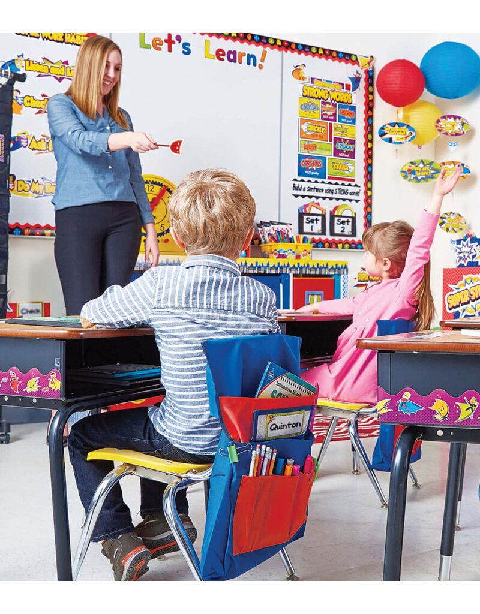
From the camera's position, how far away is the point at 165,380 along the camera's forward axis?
132 cm

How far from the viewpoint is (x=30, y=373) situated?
131 centimetres

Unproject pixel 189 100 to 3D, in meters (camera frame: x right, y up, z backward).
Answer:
(-0.32, 1.29, -4.11)

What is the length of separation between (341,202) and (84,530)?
374 cm

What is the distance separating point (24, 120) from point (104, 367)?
8.07ft

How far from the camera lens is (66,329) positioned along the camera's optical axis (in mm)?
1269

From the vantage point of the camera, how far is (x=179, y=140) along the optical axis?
393 centimetres

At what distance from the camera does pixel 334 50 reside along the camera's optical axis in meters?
4.68

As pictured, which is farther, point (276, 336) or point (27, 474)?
point (27, 474)

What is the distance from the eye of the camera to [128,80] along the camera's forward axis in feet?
12.8

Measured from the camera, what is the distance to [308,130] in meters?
4.57

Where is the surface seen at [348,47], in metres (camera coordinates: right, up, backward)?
(0.79, 1.88, -4.75)

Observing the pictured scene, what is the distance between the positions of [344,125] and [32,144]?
7.48 feet

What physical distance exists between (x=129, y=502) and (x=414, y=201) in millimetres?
3702

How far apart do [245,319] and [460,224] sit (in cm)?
373

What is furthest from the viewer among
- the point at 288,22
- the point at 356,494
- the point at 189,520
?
the point at 288,22

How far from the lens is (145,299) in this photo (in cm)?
128

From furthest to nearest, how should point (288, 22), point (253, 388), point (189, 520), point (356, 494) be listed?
point (288, 22) > point (356, 494) > point (189, 520) > point (253, 388)

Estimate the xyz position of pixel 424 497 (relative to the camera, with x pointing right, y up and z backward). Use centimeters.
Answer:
(61, -63, -219)

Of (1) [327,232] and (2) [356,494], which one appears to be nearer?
(2) [356,494]

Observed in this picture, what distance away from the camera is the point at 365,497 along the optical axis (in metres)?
2.19

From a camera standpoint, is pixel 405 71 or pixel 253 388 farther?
pixel 405 71

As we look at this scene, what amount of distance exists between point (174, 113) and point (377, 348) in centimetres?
327
